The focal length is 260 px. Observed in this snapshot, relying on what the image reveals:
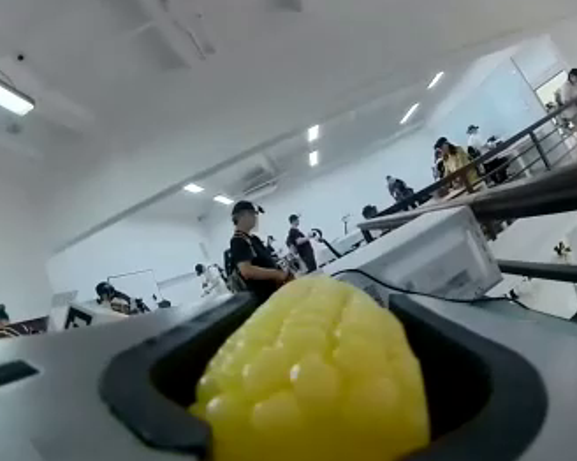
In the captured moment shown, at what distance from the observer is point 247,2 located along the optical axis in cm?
213.2

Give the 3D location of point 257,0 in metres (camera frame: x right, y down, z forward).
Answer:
(-0.418, -2.396, 2.162)

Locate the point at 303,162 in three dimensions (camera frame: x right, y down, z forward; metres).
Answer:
(0.320, -1.503, 5.826)

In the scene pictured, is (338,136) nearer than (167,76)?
No

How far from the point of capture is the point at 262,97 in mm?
2491

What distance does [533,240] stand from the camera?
240.6 cm

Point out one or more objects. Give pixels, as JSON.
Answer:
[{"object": "cob", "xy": [312, 421]}]

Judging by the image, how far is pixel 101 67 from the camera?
2.061 meters

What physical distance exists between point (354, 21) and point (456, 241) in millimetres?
3061

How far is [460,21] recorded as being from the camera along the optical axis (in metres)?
2.261

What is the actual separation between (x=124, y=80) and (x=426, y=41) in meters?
3.536

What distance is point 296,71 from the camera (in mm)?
2460

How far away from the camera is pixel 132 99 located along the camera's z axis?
8.515 feet

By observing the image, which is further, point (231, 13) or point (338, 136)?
point (338, 136)

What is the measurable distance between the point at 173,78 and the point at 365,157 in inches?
174.49

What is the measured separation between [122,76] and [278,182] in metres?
3.957

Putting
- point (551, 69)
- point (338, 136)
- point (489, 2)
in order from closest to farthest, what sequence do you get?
point (489, 2)
point (551, 69)
point (338, 136)

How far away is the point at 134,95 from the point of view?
102.02 inches
